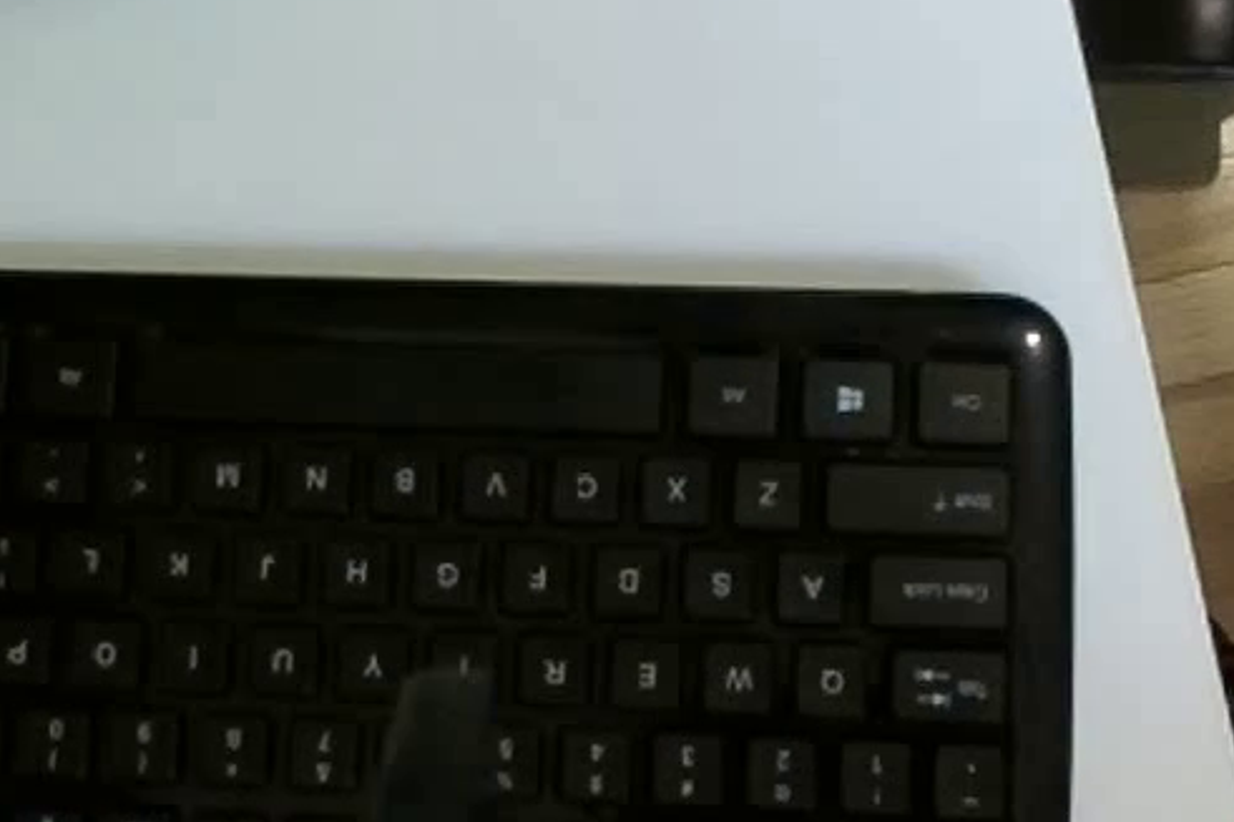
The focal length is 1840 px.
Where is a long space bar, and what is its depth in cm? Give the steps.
Location: (209, 383)
Edge pixels: (132, 381), (662, 393)
Size in the image = sqrt((662 - 132)^2 + (393 - 381)^2) = 530 px
Actual size: about 11.3 cm
Depth = focal length * actual size / size in the image = 1840 * 11.3 / 530 = 39.2 cm
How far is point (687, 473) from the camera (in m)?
0.383
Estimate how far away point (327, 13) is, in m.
0.407
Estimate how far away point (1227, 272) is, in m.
1.091
